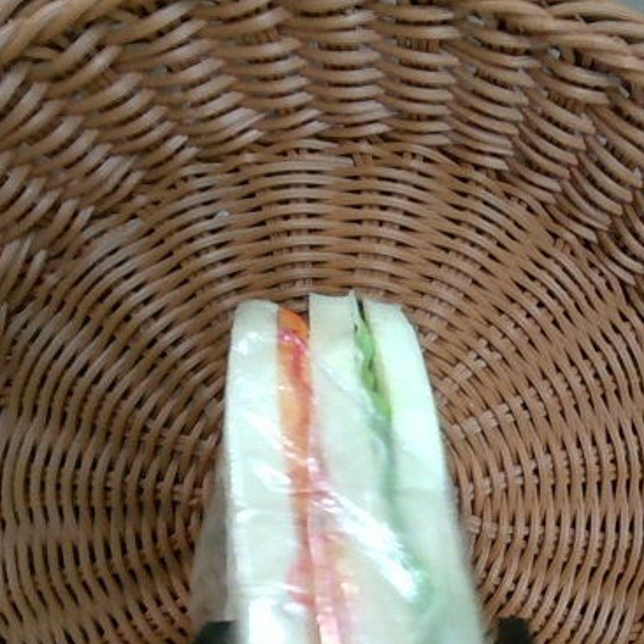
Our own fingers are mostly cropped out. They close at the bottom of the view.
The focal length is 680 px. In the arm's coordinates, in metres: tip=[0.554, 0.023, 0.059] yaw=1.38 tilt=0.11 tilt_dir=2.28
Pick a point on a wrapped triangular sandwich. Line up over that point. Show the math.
Wrapped triangular sandwich: pixel (344, 562)
Where the gripper would land: (359, 615)
Error right in the picture: about -0.003 m
Error up in the picture: about 0.020 m
Picture right, in the arm's axes = (cos(yaw), sin(yaw)) = (cos(1.38), sin(1.38)) = (0.190, 0.982)
Picture up, in the arm's axes = (-sin(yaw), cos(yaw)) = (-0.982, 0.190)
Move = error right * picture right + error up * picture up = -0.003 * (0.190, 0.982) + 0.020 * (-0.982, 0.190) = (-0.020, 0.001) m
Target = tip + move = (0.554, 0.023) + (-0.020, 0.001) = (0.534, 0.024) m
Distance to move = sqrt((-0.020)^2 + 0.001^2) = 0.02002 m
Lined up before moving (within 0.02 m)? 0.02002 >= 0.02, so no
